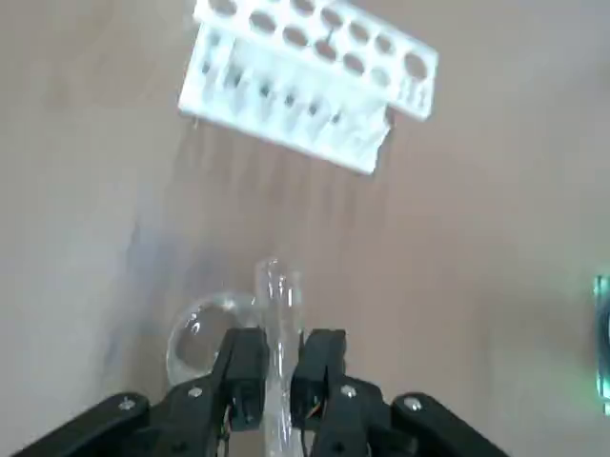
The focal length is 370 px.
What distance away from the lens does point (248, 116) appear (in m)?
0.37

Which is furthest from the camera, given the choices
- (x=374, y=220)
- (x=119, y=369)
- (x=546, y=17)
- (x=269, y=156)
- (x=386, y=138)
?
(x=546, y=17)

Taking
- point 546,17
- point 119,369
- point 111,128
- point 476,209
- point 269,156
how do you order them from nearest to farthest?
point 119,369 < point 111,128 < point 269,156 < point 476,209 < point 546,17

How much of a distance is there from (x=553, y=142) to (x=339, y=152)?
0.39 m

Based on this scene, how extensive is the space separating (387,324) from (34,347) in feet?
1.04

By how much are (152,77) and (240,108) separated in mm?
86

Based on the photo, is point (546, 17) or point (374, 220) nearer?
point (374, 220)

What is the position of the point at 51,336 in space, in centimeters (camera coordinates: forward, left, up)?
(28.4, 19.9, -8.1)

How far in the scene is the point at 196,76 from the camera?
357mm

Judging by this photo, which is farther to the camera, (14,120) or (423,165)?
(423,165)

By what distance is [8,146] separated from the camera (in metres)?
0.29

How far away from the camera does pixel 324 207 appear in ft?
1.29

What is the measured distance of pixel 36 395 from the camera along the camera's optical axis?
274 millimetres

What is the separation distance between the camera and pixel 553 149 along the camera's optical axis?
22.26 inches

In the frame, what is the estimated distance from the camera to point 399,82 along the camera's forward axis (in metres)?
0.34

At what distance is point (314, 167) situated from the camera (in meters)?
0.40

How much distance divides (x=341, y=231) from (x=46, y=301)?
0.889ft

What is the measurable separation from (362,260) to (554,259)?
0.32 m

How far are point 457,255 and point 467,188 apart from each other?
9.4cm

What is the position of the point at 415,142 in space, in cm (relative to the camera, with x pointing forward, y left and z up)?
(45.8, -13.3, 11.2)

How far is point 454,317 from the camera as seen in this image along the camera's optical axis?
0.43 m

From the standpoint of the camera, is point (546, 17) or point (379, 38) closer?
point (379, 38)

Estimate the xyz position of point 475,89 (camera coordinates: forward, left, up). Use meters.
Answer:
(0.519, -0.237, 0.204)
